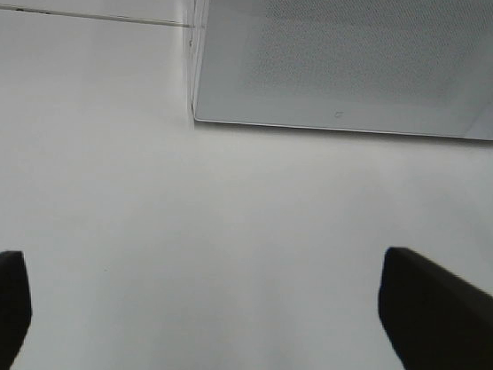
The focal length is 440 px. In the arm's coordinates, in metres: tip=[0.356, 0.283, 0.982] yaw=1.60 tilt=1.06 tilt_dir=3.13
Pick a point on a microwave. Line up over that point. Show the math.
Microwave: pixel (342, 53)
Going straight down, the gripper lands: below the picture
Error right in the picture ≈ 0.155 m
Error up in the picture ≈ 0.328 m
Picture right, in the arm's axes = (cos(yaw), sin(yaw)) = (cos(1.60), sin(1.60)) = (-0.029, 1.000)
Picture up, in the arm's axes = (-sin(yaw), cos(yaw)) = (-1.000, -0.029)
Move = error right × picture right + error up × picture up = 0.155 × (-0.029, 1.000) + 0.328 × (-1.000, -0.029) = (-0.332, 0.145) m
New position = tip + move = (0.356, 0.283) + (-0.332, 0.145) = (0.024, 0.428) m
Distance to move = √((-0.332)² + 0.145²) = 0.362 m
Lined up before moving (within 0.02 m)? 0.362 ≥ 0.02, so no
